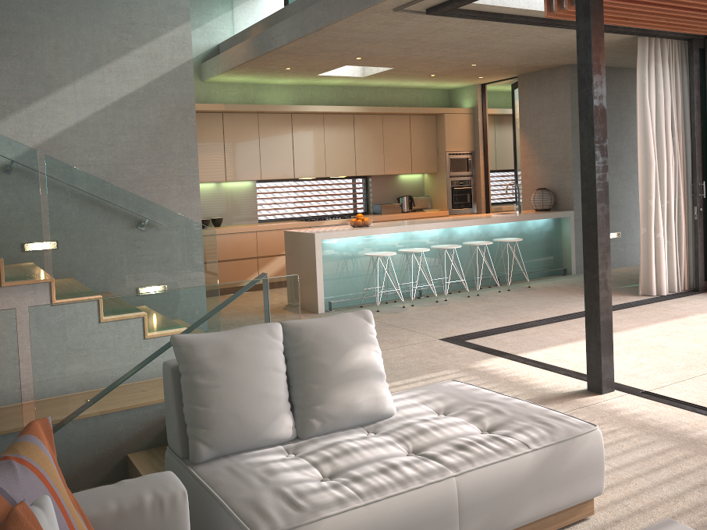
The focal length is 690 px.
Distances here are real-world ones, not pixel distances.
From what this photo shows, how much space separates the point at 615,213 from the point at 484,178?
7.04ft

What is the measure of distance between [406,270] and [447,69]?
9.86 ft

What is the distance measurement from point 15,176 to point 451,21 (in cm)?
409

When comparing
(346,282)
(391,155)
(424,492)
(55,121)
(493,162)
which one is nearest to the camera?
(424,492)

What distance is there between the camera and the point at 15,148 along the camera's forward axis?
4842 mm

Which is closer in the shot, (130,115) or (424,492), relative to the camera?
(424,492)

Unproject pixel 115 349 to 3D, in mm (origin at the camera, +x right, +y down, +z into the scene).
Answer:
(-1117, 394, 3256)

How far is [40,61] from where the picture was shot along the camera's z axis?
19.9ft

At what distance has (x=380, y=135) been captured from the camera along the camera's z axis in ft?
34.9

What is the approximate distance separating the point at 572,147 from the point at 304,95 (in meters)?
3.99

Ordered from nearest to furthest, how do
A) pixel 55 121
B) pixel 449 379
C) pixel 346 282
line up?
pixel 449 379 < pixel 55 121 < pixel 346 282

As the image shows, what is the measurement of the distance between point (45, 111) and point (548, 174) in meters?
6.87

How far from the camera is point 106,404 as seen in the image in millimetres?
3261

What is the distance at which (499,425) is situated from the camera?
303 centimetres

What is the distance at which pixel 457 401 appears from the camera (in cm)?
337

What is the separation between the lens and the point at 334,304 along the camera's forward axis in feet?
26.3

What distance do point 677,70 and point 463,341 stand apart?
4.40 metres

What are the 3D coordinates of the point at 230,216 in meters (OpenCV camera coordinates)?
(-1.78, -0.71, 9.91)

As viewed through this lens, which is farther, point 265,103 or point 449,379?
point 265,103

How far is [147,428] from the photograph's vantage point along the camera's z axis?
11.1 feet

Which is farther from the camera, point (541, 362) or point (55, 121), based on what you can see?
point (55, 121)

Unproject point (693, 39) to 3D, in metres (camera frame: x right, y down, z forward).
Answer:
(3.87, -2.57, 7.72)

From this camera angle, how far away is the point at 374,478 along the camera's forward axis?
2.52 metres
